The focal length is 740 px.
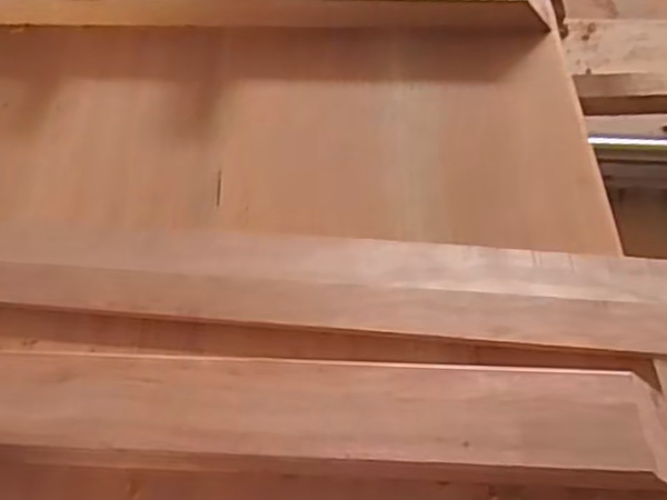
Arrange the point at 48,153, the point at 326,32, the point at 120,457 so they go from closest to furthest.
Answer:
the point at 120,457 → the point at 48,153 → the point at 326,32

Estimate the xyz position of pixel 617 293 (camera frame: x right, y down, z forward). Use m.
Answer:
(0.230, 0.034, 0.650)

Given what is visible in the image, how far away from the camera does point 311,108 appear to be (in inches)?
28.69

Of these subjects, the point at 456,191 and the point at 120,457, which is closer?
the point at 120,457

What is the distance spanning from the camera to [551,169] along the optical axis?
2.340 feet

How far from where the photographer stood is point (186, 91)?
2.435 feet

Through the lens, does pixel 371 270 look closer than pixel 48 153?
Yes

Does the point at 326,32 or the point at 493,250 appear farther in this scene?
the point at 326,32

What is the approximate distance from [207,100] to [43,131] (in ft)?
0.550

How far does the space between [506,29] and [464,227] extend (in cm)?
24.1

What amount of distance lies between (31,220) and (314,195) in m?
0.259

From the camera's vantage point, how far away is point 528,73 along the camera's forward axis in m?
0.766

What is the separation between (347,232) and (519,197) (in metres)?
0.162

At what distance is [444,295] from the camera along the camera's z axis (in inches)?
24.24

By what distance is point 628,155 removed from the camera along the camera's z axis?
37.68 inches

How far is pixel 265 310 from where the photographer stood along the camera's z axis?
0.608 meters

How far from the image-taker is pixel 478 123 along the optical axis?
29.17 inches

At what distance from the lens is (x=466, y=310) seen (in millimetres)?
619

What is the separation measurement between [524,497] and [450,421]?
7.8 cm

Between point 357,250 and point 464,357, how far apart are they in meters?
0.119

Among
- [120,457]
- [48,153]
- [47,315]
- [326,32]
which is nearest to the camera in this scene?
[120,457]

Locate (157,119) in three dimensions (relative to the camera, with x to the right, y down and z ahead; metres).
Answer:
(-0.179, -0.133, 0.723)

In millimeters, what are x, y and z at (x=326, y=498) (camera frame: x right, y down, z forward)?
(-7, 174, 540)
